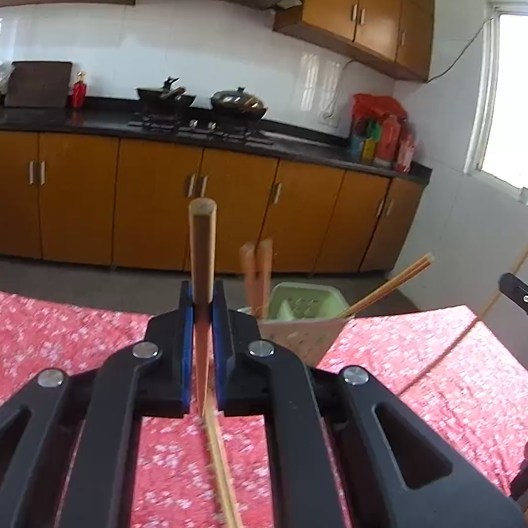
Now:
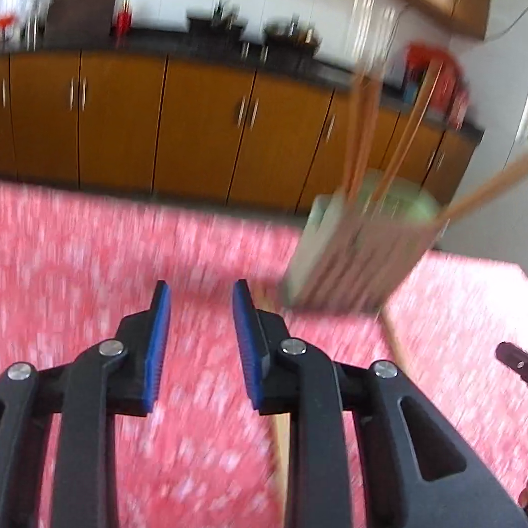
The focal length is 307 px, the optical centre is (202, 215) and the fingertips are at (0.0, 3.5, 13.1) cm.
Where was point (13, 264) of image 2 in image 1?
[0, 358]
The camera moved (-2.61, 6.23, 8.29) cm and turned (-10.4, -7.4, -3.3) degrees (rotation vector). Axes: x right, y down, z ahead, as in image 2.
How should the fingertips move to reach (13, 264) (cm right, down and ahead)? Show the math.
Match in image 1: (0, 358)
Lens distortion: too large to triangulate
Depth ≈ 29.3 cm
Right of the camera ≈ -21.1 cm
Down from the camera ≈ 5.5 cm
From the fingertips = (right, down, depth) - fingertips = (-21.1, 5.5, 29.3) - (0.0, 3.5, 13.1) = (-21.1, 2.0, 16.2) cm
Between the fingers? no
